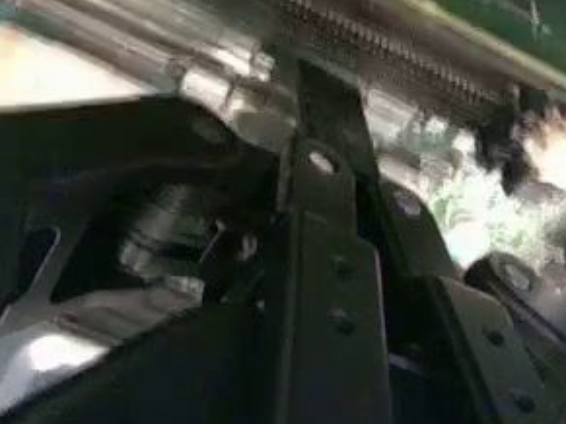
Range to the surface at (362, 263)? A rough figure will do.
Somewhere near 10 cm.
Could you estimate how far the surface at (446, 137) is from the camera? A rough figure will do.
I'd say 17 cm.
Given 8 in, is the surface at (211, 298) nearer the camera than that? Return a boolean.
True
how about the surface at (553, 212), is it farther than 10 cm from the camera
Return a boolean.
True
